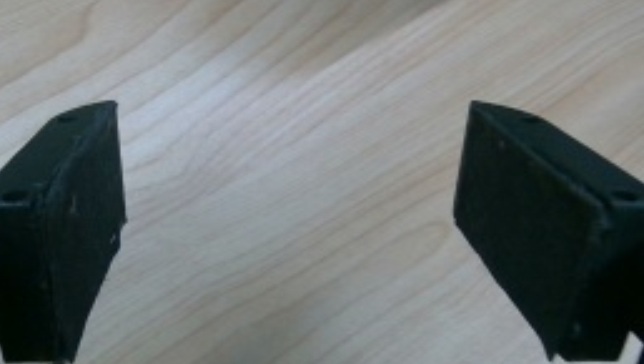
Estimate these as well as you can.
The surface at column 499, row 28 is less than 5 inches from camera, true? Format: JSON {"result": false}
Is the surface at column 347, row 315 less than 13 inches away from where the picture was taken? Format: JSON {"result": true}
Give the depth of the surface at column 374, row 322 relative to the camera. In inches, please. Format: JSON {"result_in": 6.2}
